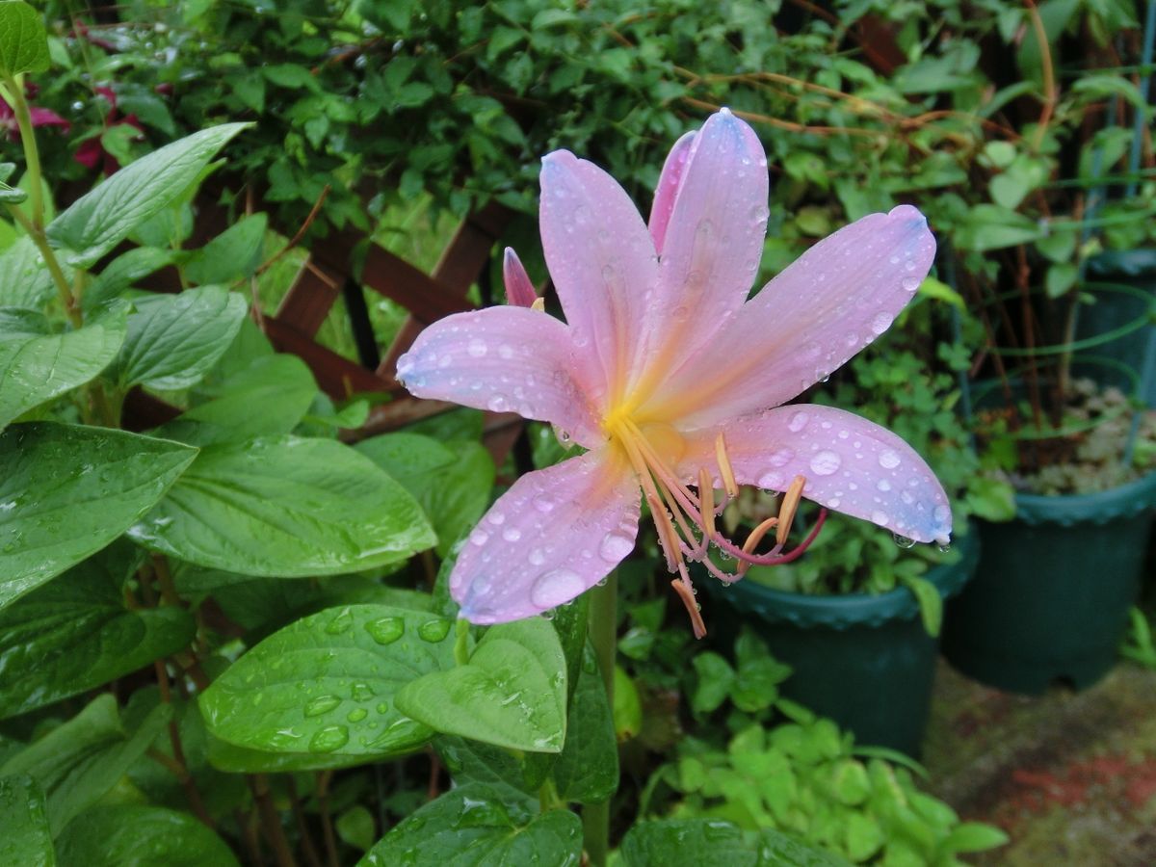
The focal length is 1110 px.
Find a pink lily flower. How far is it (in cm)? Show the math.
Position in the image: (675, 377)
Endpoints: (453, 571), (925, 224)
Apparent span = sqrt((925 - 453)**2 + (571 - 224)**2) = 586 px
True span ~ 9.4 cm
Depth = focal length * true span / apparent span = 1110 * 9.4 / 586 = 17.8 cm
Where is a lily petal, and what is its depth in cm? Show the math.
Position in the image: (804, 320)
Endpoints: (669, 415), (927, 230)
Apparent span = sqrt((927 - 669)**2 + (415 - 230)**2) = 317 px
True span ~ 5.2 cm
Depth = focal length * true span / apparent span = 1110 * 5.2 / 317 = 18.2 cm
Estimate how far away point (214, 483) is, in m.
0.214
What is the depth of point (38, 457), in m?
0.191
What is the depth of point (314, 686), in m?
0.190
